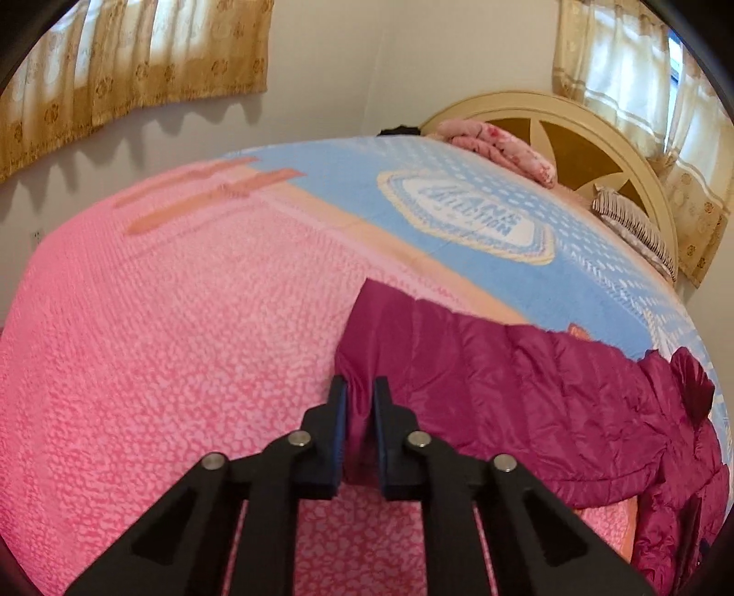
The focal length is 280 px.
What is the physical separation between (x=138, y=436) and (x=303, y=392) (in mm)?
99

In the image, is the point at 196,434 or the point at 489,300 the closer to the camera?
the point at 196,434

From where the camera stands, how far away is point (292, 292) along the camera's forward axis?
0.666 feet

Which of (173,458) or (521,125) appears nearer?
(173,458)

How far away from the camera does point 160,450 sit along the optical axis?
0.10 meters

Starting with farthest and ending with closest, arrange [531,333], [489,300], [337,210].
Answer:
[337,210]
[489,300]
[531,333]

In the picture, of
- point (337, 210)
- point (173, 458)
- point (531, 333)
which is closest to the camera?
point (173, 458)

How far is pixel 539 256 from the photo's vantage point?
34.1 cm

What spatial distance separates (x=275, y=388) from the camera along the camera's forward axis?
147 millimetres

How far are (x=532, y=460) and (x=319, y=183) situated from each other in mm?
402

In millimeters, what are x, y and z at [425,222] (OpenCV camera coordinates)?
(83, -113, 337)

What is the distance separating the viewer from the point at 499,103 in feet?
3.61

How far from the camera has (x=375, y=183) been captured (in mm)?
413

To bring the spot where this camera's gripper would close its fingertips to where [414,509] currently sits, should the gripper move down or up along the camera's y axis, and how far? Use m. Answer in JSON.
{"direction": "down", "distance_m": 0.059}

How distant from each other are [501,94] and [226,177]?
5.179 ft

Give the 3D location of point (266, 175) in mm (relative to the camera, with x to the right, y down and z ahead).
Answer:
(-138, -206, 375)

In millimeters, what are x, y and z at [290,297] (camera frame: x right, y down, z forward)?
(-49, -11, 199)

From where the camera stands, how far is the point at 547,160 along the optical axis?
852mm

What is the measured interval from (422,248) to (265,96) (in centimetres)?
136.3

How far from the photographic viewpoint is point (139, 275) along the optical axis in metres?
0.18

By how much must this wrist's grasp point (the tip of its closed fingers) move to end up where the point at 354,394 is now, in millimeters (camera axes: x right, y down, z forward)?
(-1, 3, -6)

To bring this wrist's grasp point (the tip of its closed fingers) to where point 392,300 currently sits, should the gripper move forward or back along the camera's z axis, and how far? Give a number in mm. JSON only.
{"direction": "forward", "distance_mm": 54}

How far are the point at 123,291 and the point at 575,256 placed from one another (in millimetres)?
636

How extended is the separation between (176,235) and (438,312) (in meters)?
0.25

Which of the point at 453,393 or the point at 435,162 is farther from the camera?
the point at 435,162

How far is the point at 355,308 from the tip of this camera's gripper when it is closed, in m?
0.06

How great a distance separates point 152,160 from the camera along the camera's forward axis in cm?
81.9
